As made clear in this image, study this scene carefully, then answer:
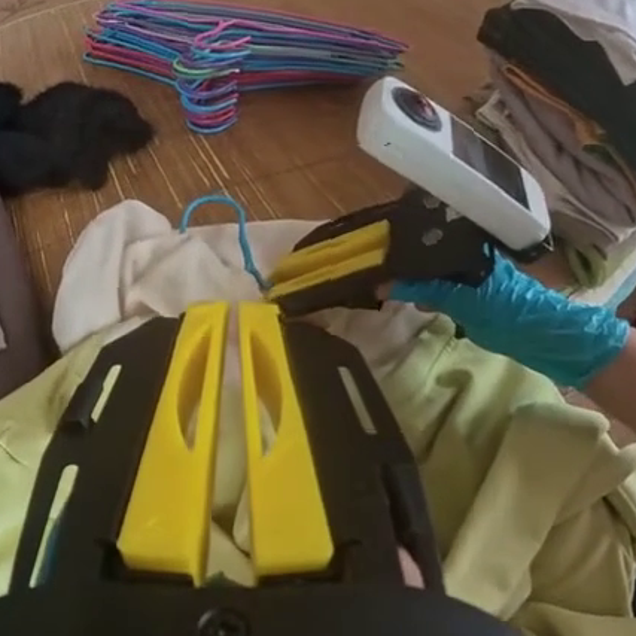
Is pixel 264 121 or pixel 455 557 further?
pixel 264 121

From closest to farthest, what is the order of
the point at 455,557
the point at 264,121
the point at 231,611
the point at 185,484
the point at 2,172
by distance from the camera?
the point at 231,611 < the point at 185,484 < the point at 455,557 < the point at 2,172 < the point at 264,121

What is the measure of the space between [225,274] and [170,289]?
0.156 feet

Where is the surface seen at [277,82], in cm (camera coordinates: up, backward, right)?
(32.9, -53.3, -4.7)

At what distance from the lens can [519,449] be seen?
0.929 feet

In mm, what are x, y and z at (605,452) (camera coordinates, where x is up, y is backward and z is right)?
(-97, -265, 213)

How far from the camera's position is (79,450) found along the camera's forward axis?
7.0cm

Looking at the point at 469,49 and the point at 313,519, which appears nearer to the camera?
the point at 313,519

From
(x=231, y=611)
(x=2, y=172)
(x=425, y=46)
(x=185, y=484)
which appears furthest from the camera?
(x=425, y=46)

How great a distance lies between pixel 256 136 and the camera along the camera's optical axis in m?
0.486

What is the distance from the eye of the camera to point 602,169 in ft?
1.323

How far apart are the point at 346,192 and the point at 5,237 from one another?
360 mm

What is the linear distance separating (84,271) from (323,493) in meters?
0.298

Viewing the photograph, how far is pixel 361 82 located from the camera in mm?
586

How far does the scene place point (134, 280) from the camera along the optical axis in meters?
0.302

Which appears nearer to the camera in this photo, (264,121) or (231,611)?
(231,611)

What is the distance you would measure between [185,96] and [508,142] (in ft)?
1.361

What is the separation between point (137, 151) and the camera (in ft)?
1.435

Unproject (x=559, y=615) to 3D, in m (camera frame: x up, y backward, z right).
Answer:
(-0.198, -0.222, 0.172)

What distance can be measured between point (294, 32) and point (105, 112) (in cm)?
25.1

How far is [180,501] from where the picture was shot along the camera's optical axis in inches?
2.63

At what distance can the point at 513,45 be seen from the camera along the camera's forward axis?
413 mm

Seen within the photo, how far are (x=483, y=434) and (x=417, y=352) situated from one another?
8.0 cm
